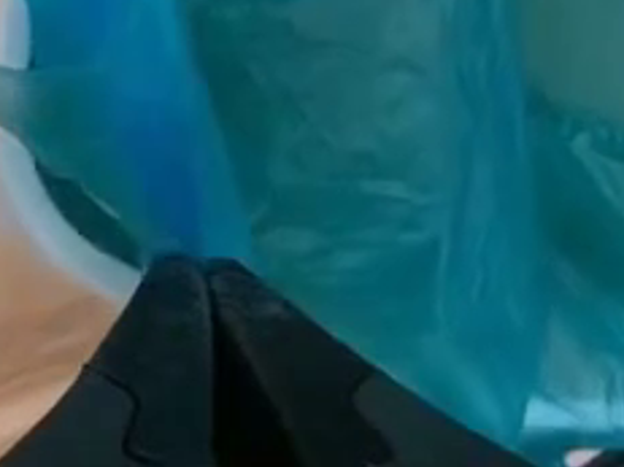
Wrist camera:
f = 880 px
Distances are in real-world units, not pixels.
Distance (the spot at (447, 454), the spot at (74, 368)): 0.374 m
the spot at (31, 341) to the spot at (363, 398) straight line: 0.359 m
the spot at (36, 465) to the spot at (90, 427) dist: 0.006 m
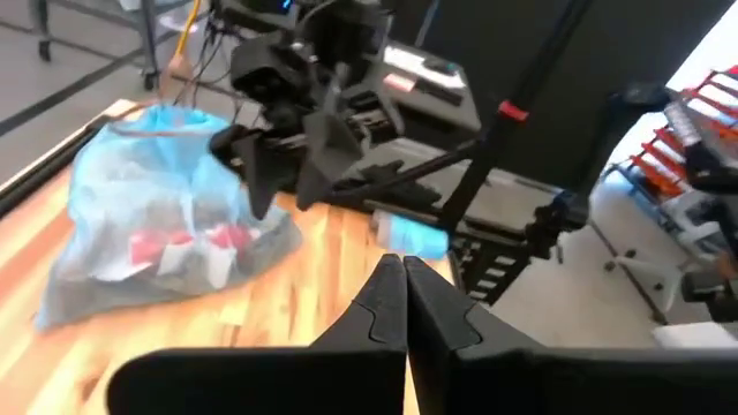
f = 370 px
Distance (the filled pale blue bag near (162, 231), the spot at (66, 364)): 0.181 m
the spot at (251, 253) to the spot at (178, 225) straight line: 0.109 m
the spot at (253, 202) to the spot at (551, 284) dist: 2.247 m
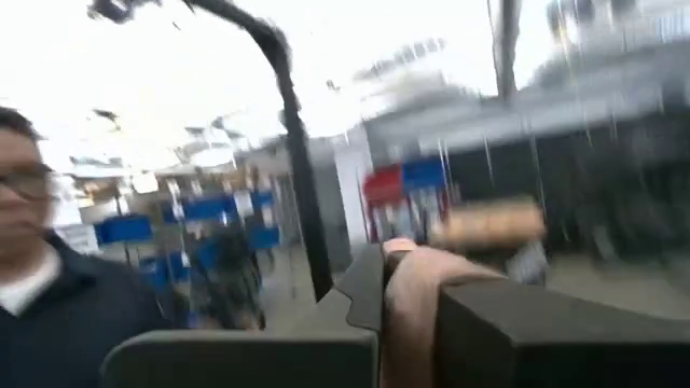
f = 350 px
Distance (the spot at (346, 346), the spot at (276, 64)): 0.713 m
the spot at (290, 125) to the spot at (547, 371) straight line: 0.674 m
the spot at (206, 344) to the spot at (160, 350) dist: 0.005 m
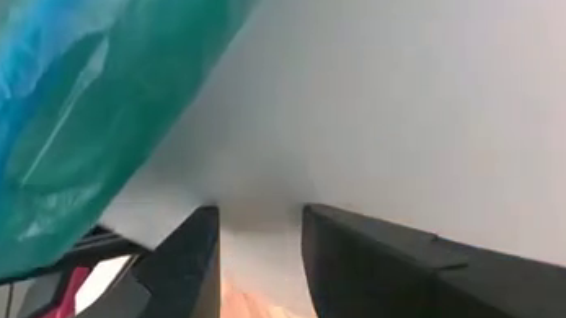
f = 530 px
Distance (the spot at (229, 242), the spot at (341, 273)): 0.047 m
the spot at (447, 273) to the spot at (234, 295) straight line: 0.417 m
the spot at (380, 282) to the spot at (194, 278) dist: 0.027 m
